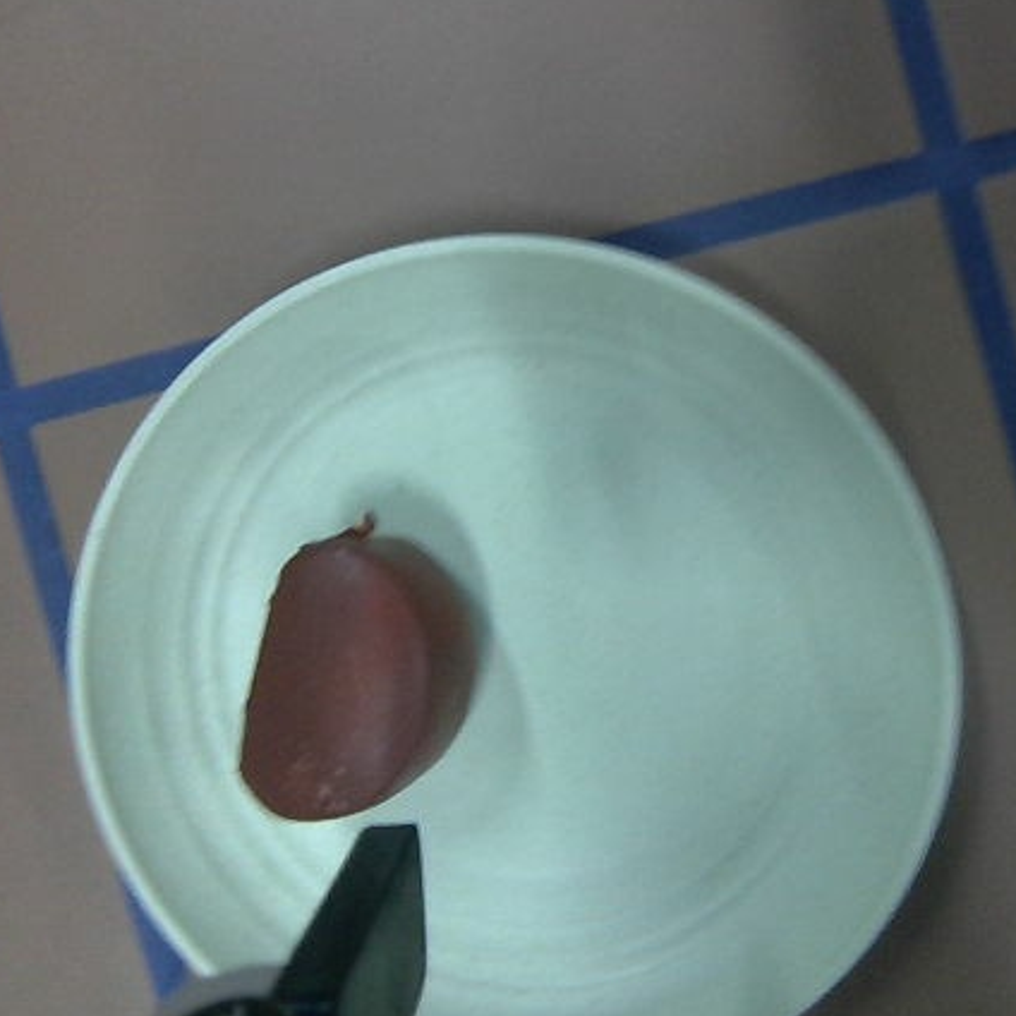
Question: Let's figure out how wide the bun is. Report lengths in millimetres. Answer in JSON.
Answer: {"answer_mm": 47}

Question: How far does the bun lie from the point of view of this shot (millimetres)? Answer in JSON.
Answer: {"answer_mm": 232}

